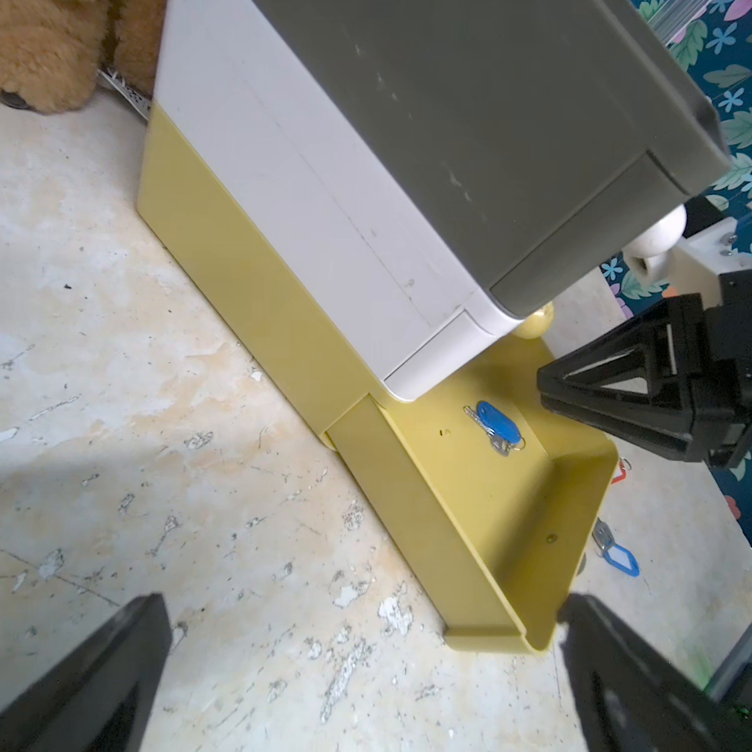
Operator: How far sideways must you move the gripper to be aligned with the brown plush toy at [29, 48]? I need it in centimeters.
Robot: left 18.1 centimeters
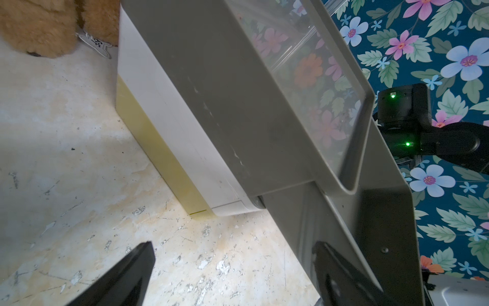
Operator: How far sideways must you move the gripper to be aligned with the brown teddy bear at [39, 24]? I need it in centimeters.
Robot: left 20.9 centimeters
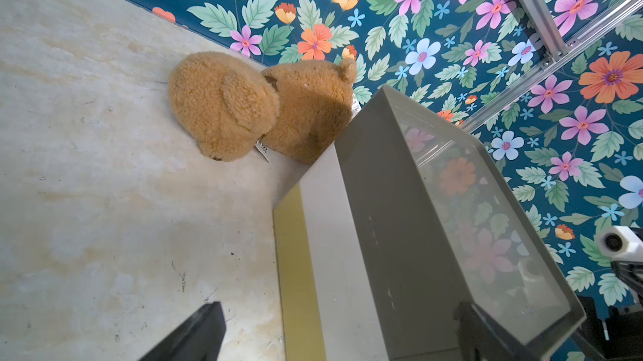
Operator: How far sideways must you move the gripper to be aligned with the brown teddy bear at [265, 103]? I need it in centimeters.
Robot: left 8.4 centimeters
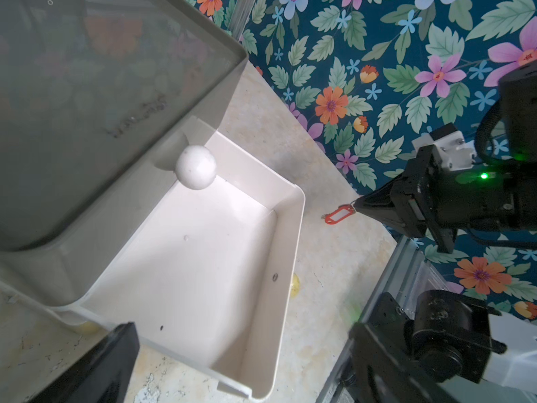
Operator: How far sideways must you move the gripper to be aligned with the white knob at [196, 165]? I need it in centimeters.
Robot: left 3.3 centimeters
